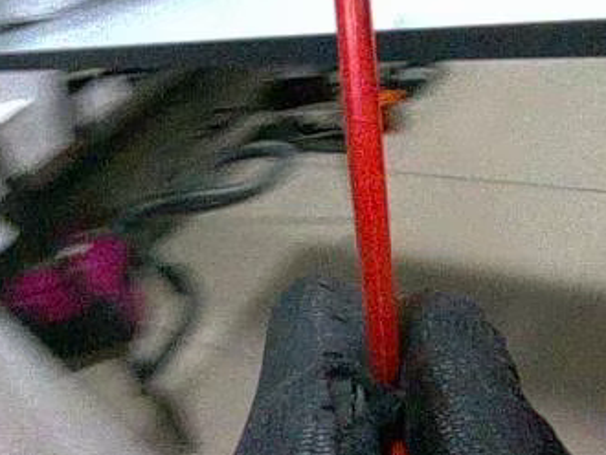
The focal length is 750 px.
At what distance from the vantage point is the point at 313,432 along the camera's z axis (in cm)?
6.2

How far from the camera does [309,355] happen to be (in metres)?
0.07

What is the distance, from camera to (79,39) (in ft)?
1.72

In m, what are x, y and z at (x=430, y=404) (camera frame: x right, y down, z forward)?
(0.012, 0.016, 0.067)

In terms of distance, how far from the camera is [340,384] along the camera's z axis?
69 mm

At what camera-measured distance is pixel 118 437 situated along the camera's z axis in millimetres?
835

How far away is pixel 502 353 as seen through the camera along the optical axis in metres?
0.08

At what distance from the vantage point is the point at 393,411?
0.07 m

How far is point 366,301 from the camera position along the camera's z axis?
8.0 centimetres

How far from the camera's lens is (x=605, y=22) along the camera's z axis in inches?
11.31

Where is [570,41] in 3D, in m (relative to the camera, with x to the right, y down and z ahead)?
(0.107, -0.074, 0.299)
